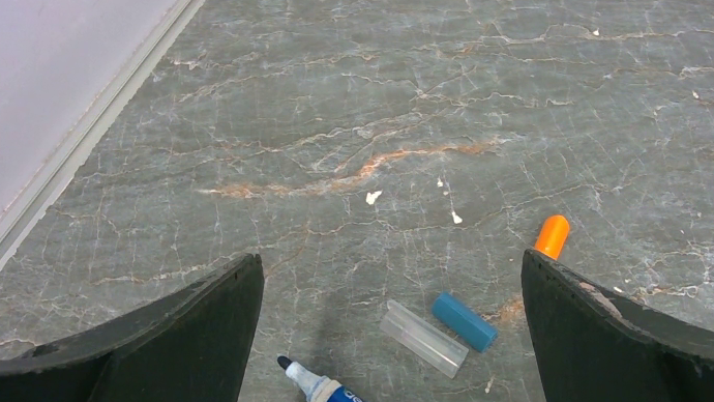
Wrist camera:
Operator: Are you pointing at the blue cap located at column 458, row 317 closely enough that the miss is under 3 centimetres?
Robot: no
Operator: Tell me the sideways distance I'd have to cover to line up with the orange cap located at column 556, row 227. Roughly is fine. Answer in a sentence.
Robot: The left-right offset of the orange cap located at column 556, row 227 with respect to the end effector is 8 centimetres right.
